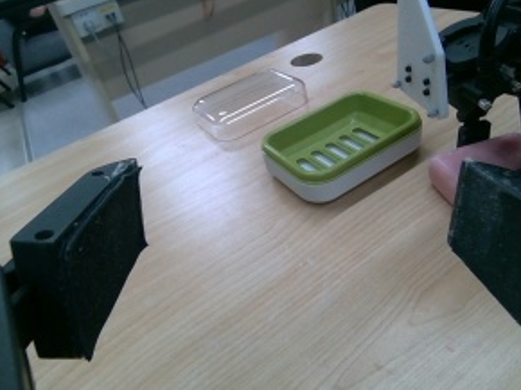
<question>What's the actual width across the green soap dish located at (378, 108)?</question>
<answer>about 13.5 centimeters</answer>
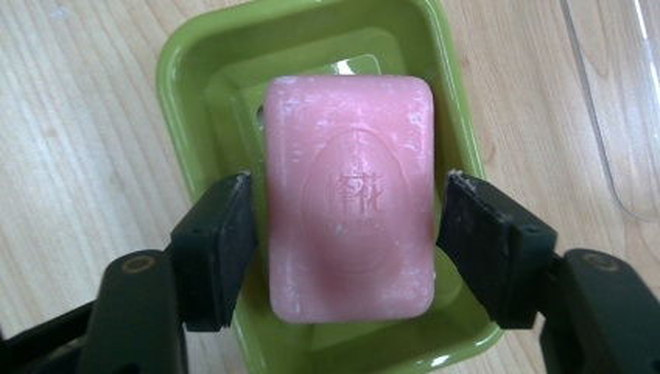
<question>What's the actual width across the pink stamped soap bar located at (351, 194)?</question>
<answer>about 4.1 centimeters</answer>
